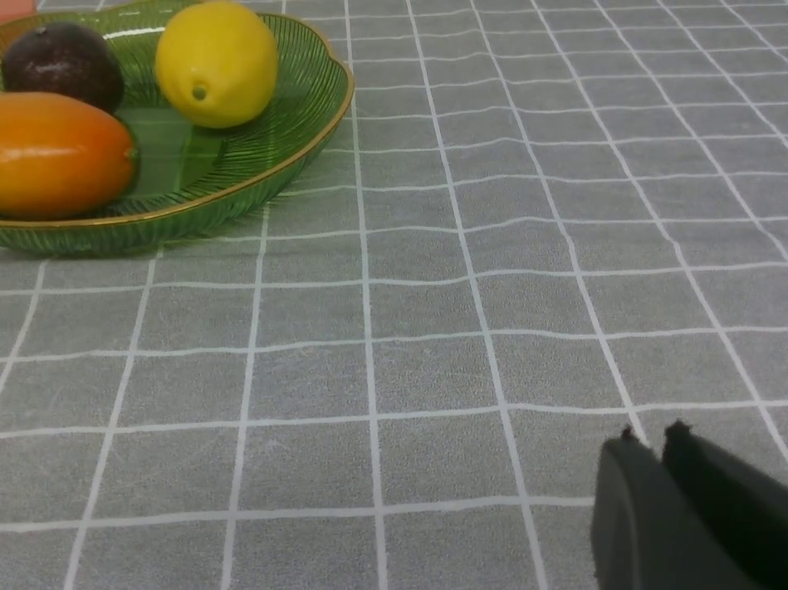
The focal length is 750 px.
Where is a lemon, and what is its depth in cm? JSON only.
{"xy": [216, 51], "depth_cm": 39.9}
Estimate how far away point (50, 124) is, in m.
0.347
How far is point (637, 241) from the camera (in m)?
0.366
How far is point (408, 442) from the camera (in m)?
0.277
